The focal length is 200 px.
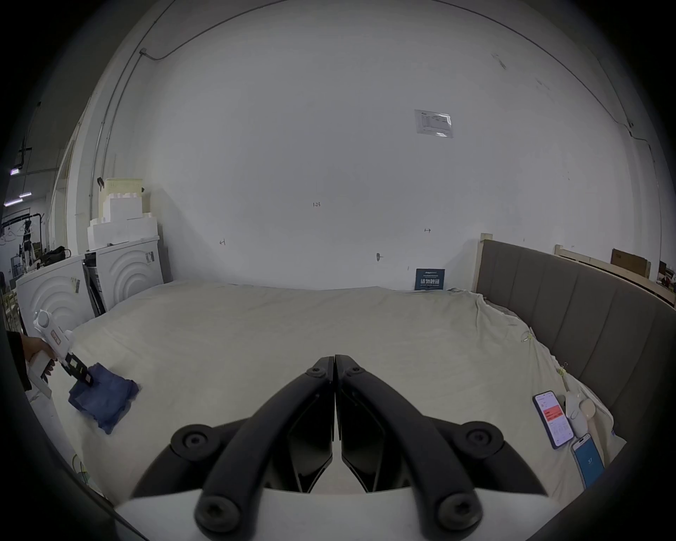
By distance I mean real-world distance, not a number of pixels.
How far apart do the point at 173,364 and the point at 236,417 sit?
0.287 m

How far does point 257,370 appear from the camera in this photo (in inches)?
17.78

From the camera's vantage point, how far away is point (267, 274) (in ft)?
3.866

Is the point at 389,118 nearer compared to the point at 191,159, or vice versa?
the point at 389,118

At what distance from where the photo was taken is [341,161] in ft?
3.200

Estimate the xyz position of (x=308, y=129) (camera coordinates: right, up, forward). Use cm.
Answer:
(-16.6, 80.2, 94.1)

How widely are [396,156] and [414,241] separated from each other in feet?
1.573

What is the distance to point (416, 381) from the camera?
0.411 meters

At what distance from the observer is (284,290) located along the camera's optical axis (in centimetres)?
106.0

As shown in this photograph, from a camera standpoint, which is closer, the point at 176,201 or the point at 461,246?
the point at 461,246

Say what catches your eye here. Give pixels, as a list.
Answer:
- shirt (106, 398)
- grey headboard (567, 310)

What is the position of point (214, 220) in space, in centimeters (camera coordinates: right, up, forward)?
(-82.1, 33.3, 113.5)

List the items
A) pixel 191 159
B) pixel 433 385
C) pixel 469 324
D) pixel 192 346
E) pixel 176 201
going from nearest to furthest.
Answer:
pixel 433 385
pixel 192 346
pixel 469 324
pixel 191 159
pixel 176 201

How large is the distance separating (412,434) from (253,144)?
136.0 cm

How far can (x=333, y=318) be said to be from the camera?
0.748 metres

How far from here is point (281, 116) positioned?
93.0cm

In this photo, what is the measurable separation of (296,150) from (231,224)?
598mm

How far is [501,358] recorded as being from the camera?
418 mm
